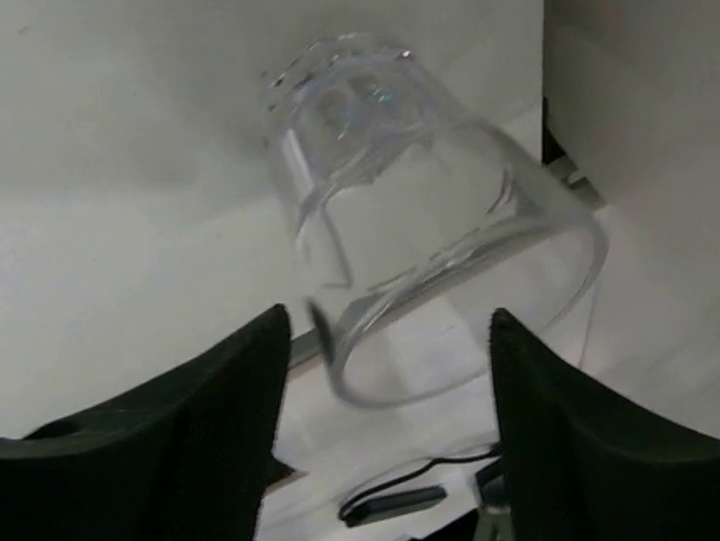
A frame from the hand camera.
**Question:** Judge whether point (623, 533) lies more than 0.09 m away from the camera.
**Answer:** no

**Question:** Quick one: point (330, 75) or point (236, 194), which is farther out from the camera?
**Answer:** point (236, 194)

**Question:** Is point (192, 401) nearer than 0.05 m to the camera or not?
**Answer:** no

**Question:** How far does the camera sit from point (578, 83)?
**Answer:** 0.212 m

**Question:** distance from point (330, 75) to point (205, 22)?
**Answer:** 0.030 m

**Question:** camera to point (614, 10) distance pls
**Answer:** 0.169 m

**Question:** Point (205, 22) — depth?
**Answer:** 0.126 m

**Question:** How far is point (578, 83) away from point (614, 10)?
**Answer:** 0.044 m

